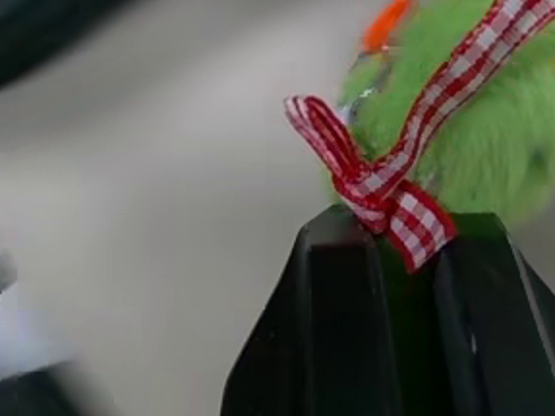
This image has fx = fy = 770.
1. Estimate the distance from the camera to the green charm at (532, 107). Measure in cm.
8.9
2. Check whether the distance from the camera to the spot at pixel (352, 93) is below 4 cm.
nope
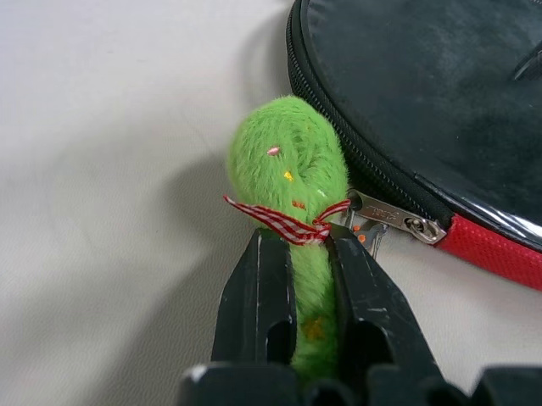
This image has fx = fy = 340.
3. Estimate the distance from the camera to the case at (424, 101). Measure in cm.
13.2
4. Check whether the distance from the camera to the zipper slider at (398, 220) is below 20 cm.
yep
